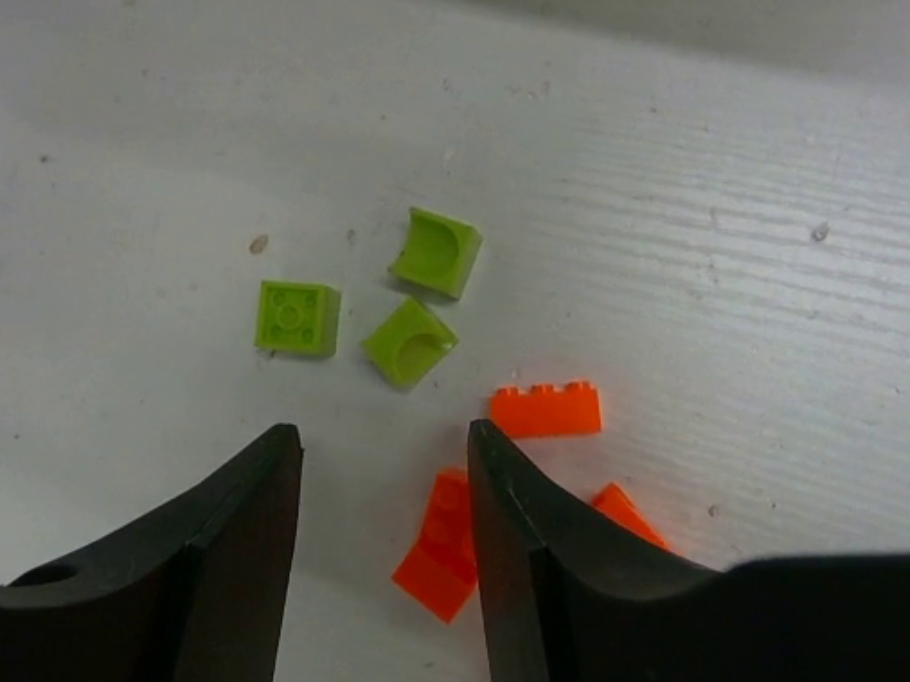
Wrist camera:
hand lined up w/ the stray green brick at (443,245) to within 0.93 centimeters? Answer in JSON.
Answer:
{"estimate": false}
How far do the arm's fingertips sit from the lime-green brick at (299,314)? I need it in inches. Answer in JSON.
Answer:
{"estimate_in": 1.4}
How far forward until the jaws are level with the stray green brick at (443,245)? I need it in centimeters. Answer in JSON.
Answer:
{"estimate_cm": 3.9}
